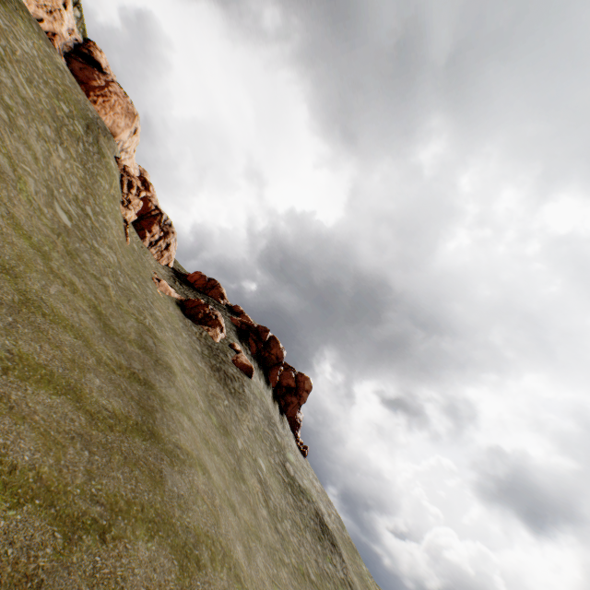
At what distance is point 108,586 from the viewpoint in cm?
534

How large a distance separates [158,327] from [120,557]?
49.9 ft

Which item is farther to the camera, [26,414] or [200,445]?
[200,445]

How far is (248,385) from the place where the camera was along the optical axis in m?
29.3

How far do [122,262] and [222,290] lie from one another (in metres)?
25.5

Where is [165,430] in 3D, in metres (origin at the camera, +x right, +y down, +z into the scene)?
(-4.76, 5.00, 10.84)

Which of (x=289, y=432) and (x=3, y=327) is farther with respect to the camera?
(x=289, y=432)

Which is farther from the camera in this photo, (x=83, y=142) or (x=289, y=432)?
(x=289, y=432)

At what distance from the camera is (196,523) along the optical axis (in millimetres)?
8609

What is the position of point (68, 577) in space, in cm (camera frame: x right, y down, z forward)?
(-380, 474, 495)

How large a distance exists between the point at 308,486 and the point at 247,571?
1965 centimetres

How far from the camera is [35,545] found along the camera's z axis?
16.1 ft

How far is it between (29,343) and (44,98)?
2156cm

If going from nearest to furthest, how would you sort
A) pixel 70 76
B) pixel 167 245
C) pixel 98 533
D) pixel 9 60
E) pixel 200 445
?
pixel 98 533 → pixel 200 445 → pixel 9 60 → pixel 70 76 → pixel 167 245

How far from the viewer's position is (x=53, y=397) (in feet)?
24.6

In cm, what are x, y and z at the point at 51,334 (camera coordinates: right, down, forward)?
(-754, 121, 912)

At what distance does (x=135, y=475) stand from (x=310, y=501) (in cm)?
2260

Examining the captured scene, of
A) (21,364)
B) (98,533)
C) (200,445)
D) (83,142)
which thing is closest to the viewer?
(98,533)

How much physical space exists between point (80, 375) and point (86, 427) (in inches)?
78.5

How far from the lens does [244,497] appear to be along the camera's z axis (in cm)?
1552

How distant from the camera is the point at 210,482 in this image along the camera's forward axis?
440 inches

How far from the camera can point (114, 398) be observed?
9.76 metres

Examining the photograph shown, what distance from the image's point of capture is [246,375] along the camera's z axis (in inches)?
1198
